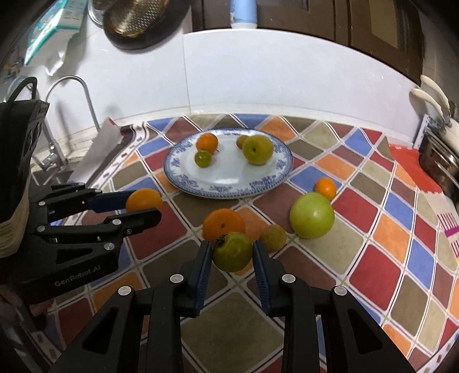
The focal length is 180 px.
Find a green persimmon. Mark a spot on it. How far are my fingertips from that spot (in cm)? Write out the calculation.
Where the fingertips would meet: pixel (233, 245), depth ≈ 12.9 cm
Green persimmon: pixel (232, 252), depth ≈ 11.0 cm
Forward = object depth - fingertip depth = 11.0 - 12.9 = -1.9 cm
Right of the fingertips ≈ -0.1 cm
Down from the fingertips ≈ -0.1 cm
Distance = √(forward² + right² + down²) = √((-1.9)² + (-0.1)² + (-0.1)²) = 1.9 cm
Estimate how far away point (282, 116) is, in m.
0.353
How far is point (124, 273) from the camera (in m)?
0.155
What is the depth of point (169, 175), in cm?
25.4
